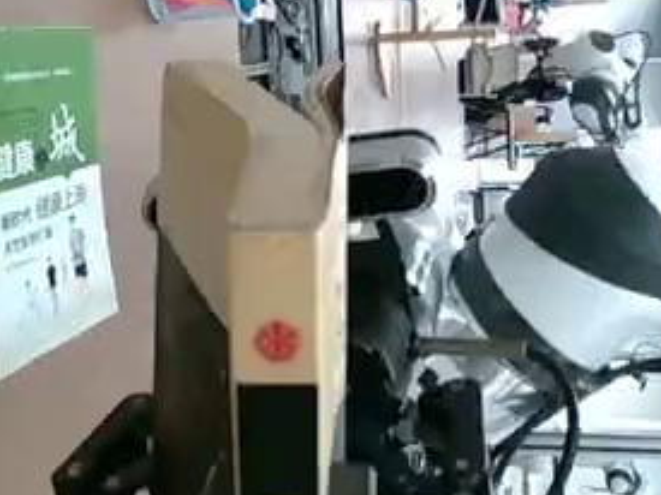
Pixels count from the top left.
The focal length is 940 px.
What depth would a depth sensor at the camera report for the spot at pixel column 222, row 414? around 6.6 inches
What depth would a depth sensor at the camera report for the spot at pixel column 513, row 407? around 17.0 inches
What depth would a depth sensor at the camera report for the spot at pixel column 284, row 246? around 4.5 inches
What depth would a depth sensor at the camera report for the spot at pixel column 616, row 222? around 17.2 inches
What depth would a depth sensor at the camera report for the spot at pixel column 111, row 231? around 35.1 inches
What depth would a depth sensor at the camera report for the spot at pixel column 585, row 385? around 17.9 inches
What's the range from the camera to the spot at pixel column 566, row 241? around 17.4 inches
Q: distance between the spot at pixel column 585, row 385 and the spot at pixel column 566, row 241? around 2.9 inches
